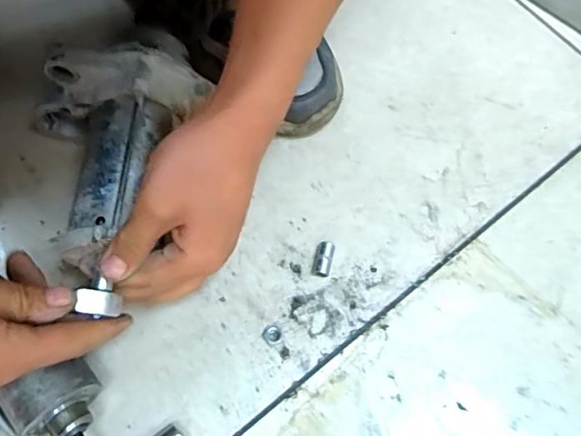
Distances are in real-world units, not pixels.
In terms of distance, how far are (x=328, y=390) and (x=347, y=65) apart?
0.282 m

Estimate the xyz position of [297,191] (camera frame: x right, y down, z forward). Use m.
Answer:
(0.006, -0.022, 0.407)

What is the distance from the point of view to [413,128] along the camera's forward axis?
0.427 metres

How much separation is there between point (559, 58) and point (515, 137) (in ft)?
0.337

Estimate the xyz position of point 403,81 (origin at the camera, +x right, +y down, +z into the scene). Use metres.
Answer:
(0.102, -0.122, 0.449)

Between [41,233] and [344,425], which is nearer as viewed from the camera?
[344,425]

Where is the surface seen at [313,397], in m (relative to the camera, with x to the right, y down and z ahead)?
(0.017, 0.126, 0.342)

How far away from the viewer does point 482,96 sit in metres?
0.447

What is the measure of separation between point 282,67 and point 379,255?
17.3 centimetres

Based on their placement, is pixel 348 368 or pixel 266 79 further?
pixel 348 368

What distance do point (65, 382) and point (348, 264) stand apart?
0.208 m

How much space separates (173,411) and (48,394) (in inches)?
3.22

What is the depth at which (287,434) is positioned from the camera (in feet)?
1.092

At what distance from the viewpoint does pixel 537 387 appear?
34.6cm

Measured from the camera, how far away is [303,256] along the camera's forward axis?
383 mm

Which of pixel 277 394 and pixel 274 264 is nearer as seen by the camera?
pixel 277 394

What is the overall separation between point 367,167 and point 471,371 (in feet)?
0.581

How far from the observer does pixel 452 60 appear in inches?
18.35

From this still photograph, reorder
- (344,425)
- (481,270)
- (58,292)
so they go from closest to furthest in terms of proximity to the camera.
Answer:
(58,292), (344,425), (481,270)

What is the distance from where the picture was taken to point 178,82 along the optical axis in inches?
14.40

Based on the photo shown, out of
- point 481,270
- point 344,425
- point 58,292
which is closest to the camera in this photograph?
point 58,292

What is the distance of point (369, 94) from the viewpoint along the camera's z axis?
0.443 metres

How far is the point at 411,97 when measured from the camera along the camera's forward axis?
0.441 m
